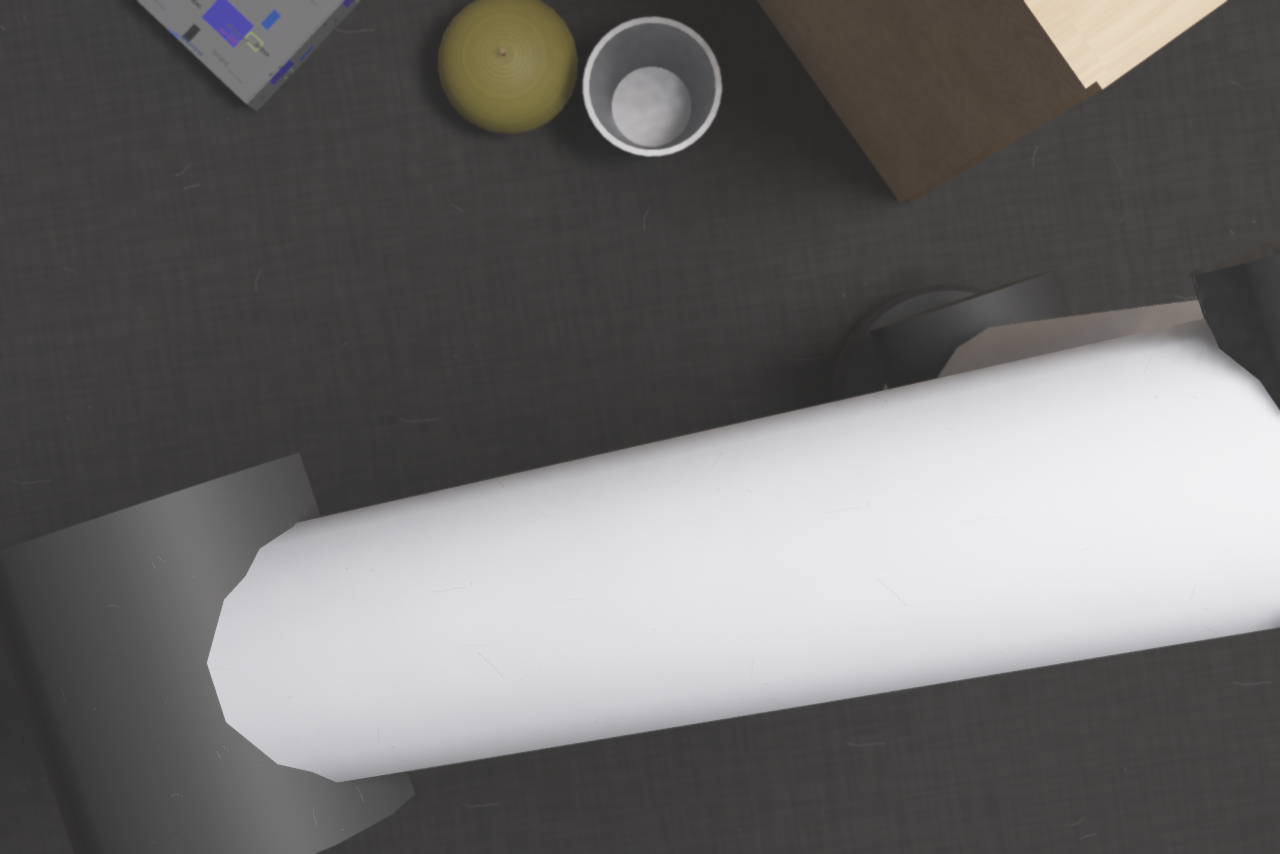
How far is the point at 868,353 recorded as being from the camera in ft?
3.775

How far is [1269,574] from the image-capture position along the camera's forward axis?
17.59 inches

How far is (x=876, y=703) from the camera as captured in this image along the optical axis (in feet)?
3.911

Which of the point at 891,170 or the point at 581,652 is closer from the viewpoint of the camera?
the point at 581,652

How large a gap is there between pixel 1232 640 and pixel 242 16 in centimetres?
67.8

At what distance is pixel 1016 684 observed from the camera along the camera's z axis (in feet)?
3.910

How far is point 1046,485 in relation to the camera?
0.458 m

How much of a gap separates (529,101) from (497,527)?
0.632 metres

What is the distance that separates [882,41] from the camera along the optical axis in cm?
93.8

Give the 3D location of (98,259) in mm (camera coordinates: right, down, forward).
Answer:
(-317, -98, 1184)

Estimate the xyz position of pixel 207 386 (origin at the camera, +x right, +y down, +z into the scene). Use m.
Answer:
(-0.253, -0.024, 1.186)

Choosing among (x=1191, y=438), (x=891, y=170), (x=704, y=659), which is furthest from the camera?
(x=891, y=170)

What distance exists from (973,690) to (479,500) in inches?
28.12

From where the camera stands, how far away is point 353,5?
1174mm

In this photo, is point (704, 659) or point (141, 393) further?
point (141, 393)

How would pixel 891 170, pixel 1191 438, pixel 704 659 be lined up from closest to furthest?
1. pixel 1191 438
2. pixel 704 659
3. pixel 891 170

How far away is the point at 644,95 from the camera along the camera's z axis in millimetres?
1177

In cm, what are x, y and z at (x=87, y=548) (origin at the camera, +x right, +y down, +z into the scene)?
(-14.8, 3.3, 54.3)

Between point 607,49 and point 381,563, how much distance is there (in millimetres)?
621

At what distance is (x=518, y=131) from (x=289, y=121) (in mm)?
143

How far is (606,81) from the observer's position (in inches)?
44.98

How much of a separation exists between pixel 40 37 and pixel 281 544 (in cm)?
72.1
